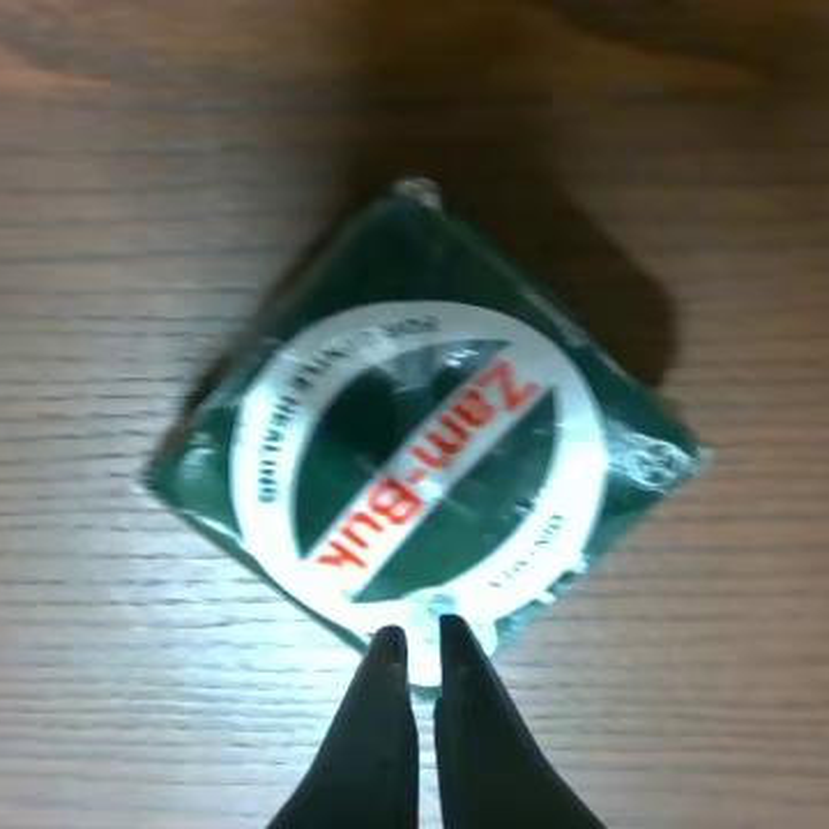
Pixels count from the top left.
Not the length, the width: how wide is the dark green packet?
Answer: About 61 millimetres
